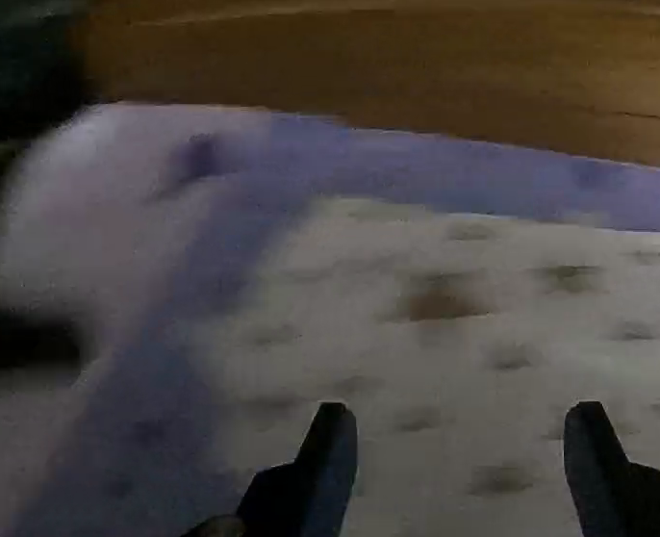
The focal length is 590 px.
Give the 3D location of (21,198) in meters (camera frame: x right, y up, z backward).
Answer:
(-0.153, 0.033, -0.262)

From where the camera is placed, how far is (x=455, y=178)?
0.671 ft

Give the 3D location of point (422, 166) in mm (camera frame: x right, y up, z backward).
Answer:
(33, 37, -211)

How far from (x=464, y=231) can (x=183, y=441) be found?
110 millimetres

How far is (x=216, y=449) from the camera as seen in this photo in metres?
0.16

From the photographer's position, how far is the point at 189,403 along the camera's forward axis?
0.573 feet

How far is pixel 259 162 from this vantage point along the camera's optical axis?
23.4 centimetres

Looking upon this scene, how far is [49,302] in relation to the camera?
0.732 feet

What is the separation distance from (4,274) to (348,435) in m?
0.20

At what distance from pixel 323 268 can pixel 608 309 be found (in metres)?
0.09

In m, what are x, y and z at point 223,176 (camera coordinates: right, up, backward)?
(-0.043, 0.036, -0.234)

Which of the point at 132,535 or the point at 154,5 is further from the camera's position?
the point at 154,5

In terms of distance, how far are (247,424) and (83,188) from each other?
15.2 cm

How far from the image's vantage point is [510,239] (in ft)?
0.60

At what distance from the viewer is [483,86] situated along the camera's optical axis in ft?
0.64

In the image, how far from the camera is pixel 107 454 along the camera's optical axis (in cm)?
17.0

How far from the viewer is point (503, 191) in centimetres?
19.6

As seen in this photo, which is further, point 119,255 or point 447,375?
point 119,255

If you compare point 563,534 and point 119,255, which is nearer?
point 563,534

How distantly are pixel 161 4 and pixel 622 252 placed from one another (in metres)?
0.22

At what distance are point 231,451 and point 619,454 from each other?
4.23 inches
